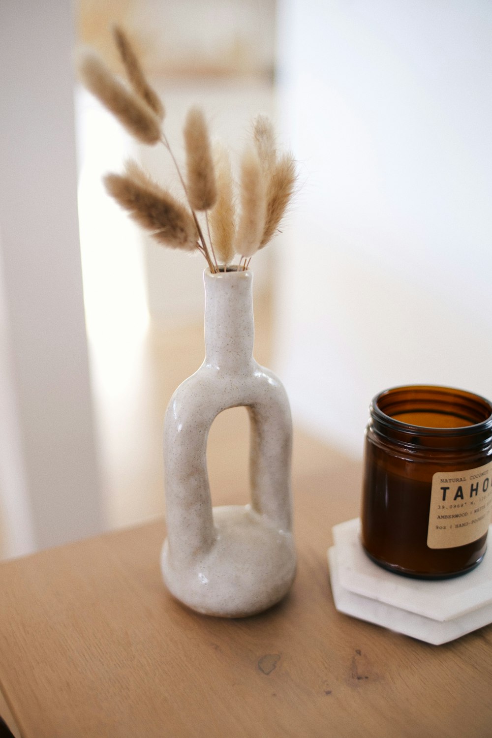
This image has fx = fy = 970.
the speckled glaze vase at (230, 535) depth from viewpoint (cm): 56
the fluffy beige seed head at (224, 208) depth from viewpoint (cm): 51
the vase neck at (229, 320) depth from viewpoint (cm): 52
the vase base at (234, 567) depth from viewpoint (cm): 55
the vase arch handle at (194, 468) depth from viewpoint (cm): 53
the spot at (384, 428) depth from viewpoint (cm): 55
